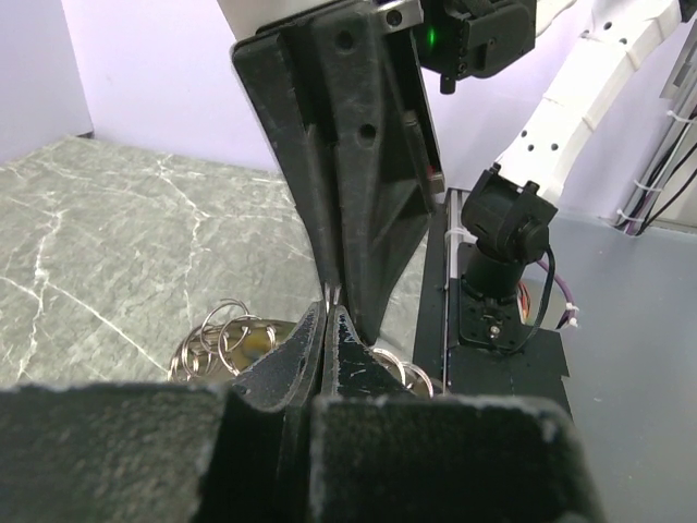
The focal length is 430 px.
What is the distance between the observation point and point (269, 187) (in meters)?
0.71

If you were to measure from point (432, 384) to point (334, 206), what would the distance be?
0.29m

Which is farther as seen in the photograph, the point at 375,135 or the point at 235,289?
the point at 235,289

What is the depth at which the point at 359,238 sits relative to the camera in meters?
0.16

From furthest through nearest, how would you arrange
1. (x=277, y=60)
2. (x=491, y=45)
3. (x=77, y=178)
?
(x=77, y=178)
(x=491, y=45)
(x=277, y=60)

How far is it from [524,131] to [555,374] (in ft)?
0.81

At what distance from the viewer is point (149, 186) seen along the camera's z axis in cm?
67.6

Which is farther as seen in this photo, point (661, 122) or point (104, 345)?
point (661, 122)

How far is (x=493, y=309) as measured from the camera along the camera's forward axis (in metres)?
0.49

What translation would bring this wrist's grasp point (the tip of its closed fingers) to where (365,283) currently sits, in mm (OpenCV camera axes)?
(13, -10, 11)

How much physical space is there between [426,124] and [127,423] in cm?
18.6

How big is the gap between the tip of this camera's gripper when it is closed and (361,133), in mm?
69

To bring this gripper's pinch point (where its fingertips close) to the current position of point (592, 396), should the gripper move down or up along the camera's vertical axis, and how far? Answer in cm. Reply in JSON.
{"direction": "down", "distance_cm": 11.0}

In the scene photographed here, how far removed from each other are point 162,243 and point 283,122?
1.461ft

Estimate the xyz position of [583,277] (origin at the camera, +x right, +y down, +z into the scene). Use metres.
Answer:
(0.321, 0.018, 0.576)

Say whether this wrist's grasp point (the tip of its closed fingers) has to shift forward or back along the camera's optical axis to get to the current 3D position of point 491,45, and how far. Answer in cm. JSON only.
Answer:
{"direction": "forward", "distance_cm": 10.6}

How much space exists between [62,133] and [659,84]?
1.00m

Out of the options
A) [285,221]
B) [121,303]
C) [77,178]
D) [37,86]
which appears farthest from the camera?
[37,86]

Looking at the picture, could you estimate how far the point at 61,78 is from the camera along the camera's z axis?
2.492 ft

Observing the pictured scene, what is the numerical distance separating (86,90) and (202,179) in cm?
32.8

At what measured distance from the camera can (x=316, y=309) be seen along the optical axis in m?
0.14

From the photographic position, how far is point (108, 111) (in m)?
0.82

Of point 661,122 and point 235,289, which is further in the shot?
point 661,122

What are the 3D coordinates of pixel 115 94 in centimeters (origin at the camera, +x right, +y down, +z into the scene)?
(-43.6, -32.1, 79.6)

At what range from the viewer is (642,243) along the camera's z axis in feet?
2.20

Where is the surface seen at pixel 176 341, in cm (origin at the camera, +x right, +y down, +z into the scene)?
(-16.9, 7.7, 42.2)

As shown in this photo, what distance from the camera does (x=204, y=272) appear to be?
515mm
